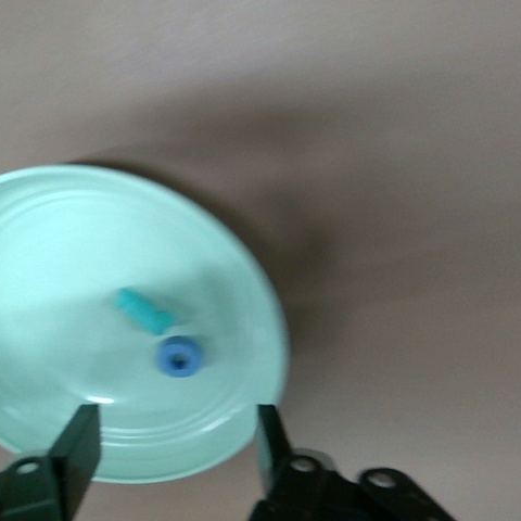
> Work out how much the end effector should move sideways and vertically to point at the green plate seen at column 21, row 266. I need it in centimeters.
Left 8.8 cm, then up 5.6 cm.
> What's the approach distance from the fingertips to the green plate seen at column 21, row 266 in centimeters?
6.5 cm.
